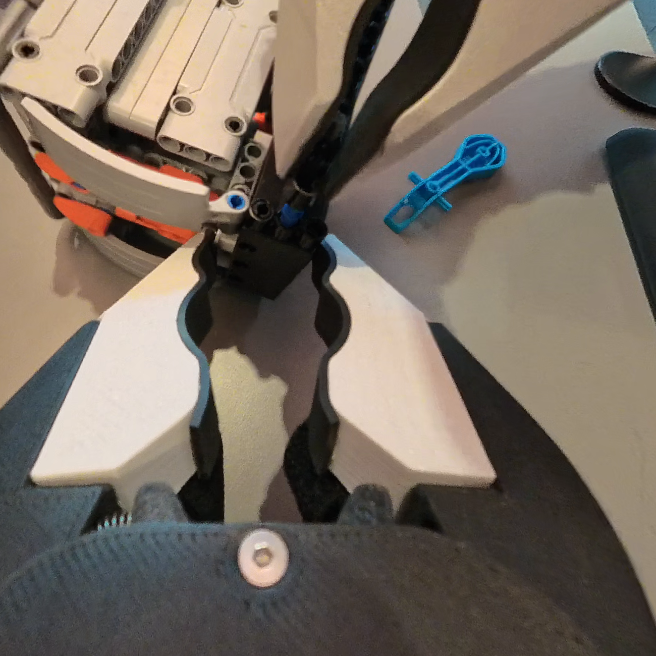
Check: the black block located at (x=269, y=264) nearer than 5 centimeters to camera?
Nope.

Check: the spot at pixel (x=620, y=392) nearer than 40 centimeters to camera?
Yep.

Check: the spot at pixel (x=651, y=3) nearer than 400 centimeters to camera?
Yep.

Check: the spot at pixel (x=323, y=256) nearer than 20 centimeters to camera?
Yep.

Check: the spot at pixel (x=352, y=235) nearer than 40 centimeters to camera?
Yep.

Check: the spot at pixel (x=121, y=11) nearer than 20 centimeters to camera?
Yep.

